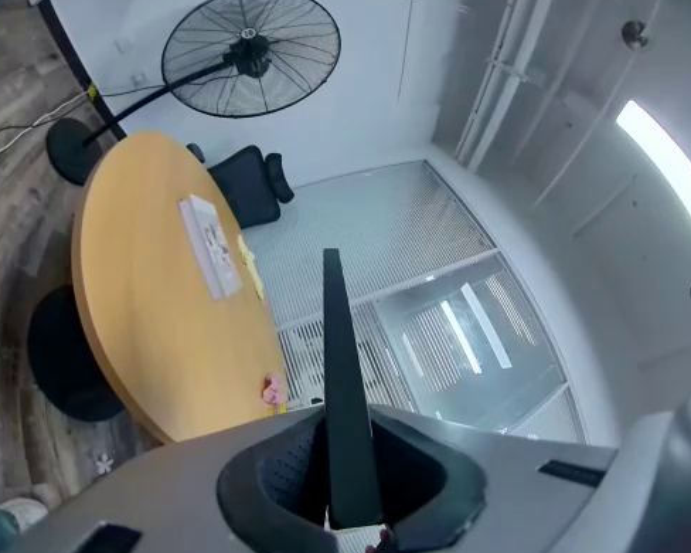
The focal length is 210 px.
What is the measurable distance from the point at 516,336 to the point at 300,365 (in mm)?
1307

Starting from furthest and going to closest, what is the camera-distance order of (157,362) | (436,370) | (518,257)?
(518,257), (436,370), (157,362)

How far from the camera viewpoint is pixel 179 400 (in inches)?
8.87

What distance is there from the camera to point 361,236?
1.434m

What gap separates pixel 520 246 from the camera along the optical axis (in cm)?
131.0

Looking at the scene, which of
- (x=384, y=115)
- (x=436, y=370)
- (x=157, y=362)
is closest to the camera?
(x=157, y=362)

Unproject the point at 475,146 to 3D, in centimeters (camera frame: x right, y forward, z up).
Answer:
(121.8, 172.4, 126.0)

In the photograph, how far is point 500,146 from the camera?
185.2cm

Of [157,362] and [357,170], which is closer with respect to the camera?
[157,362]

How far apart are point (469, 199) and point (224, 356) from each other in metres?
1.838

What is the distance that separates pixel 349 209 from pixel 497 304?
1201 mm

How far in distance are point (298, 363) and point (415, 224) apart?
3.888ft

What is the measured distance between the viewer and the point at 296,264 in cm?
137.1

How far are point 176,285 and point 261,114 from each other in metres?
0.968

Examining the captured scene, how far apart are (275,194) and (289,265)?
0.519 meters

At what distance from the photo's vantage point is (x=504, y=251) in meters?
1.305

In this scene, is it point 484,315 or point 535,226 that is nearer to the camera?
point 484,315

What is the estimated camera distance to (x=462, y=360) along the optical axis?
1.059m

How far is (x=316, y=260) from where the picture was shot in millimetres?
1373

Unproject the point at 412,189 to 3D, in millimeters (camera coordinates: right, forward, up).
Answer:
(527, 1611, 695)

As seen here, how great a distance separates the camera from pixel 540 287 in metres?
1.172

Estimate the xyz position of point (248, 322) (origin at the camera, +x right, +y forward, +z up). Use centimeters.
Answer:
(-30.2, 61.7, -13.9)

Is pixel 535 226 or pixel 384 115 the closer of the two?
pixel 535 226
